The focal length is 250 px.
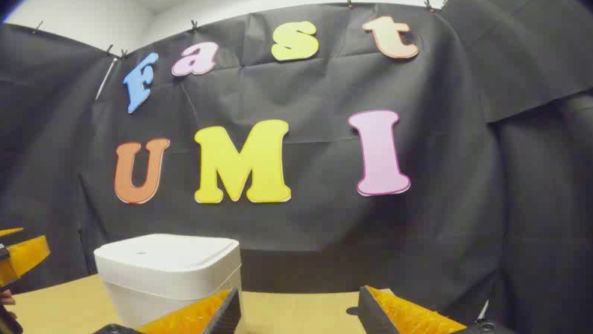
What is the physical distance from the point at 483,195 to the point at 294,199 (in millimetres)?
621

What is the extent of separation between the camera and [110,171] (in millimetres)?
878

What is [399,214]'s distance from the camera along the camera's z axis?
2.159 ft

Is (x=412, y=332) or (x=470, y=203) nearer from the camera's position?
(x=412, y=332)

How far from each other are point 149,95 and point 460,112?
1.29 m

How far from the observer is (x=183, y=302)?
8.78 inches

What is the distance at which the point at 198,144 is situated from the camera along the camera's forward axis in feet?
2.76

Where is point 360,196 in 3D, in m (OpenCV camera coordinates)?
(0.191, 0.098, 0.688)

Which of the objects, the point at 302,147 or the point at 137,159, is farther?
the point at 137,159

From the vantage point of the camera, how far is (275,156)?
77.6cm

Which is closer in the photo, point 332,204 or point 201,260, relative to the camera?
point 201,260

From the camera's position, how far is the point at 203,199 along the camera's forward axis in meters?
0.79

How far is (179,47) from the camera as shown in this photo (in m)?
0.99

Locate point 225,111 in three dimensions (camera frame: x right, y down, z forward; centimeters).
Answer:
(-26.2, -23.9, 83.9)

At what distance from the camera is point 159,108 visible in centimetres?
90.8

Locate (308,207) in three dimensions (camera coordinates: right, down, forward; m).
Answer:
(0.036, 0.142, 0.722)

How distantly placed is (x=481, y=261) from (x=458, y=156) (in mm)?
415

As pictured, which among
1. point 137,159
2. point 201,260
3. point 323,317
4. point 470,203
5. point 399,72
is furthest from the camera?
point 137,159

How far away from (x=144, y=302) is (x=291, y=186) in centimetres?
57.7

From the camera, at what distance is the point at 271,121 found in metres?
0.80

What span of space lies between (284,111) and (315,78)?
0.602ft

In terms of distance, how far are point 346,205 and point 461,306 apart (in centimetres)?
62.8

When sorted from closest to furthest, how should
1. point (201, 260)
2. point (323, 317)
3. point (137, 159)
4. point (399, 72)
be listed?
1. point (201, 260)
2. point (323, 317)
3. point (399, 72)
4. point (137, 159)
